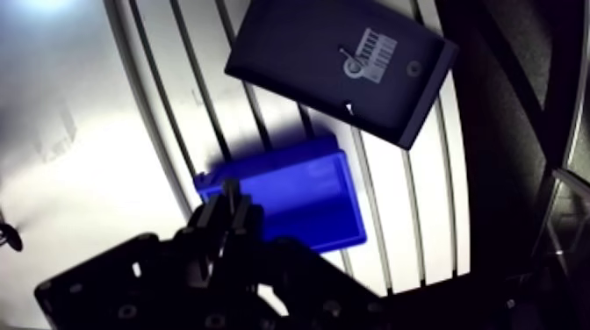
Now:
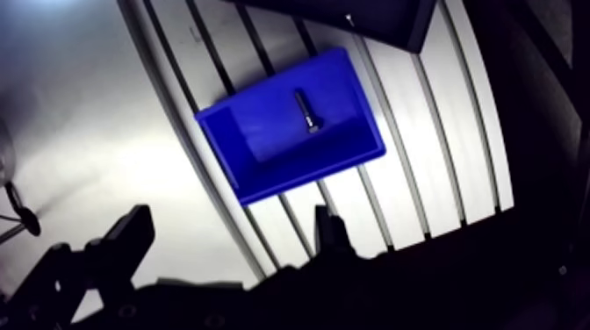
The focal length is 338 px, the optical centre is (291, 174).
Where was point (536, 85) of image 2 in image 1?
[505, 124]
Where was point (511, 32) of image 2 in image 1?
[489, 73]
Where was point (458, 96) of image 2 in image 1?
[436, 183]
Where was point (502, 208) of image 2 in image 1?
[459, 273]
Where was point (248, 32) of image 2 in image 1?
[251, 105]
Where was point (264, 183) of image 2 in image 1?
hidden
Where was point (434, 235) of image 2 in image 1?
[396, 291]
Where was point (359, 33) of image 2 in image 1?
[357, 126]
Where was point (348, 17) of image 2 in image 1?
[348, 106]
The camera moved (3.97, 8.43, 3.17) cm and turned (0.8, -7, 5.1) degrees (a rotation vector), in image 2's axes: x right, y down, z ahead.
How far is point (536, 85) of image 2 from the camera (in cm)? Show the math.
Same point in image 1: (505, 124)
Lens distortion: too large to triangulate
Depth: about 111.3 cm
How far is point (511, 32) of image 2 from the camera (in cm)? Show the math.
Same point in image 1: (489, 73)
Lens distortion: too large to triangulate
Depth: about 105.5 cm
